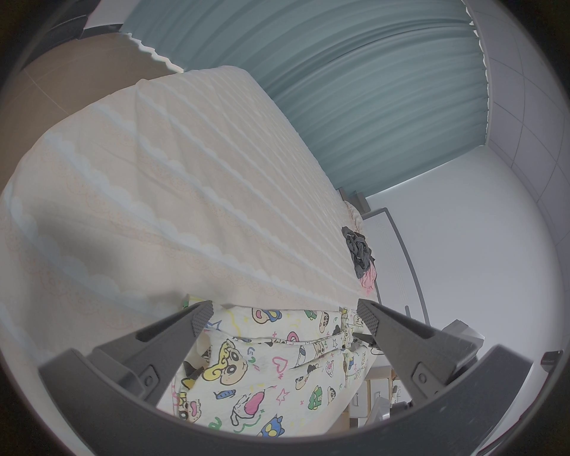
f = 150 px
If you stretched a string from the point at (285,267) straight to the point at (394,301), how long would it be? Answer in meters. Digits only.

1.61

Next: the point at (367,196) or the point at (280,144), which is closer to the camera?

point at (280,144)

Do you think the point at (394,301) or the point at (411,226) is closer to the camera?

point at (394,301)

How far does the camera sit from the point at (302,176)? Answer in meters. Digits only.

0.63

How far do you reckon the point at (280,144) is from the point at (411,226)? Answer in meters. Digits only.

1.77

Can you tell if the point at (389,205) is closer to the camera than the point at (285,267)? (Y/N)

N

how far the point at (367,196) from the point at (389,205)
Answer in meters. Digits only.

0.36

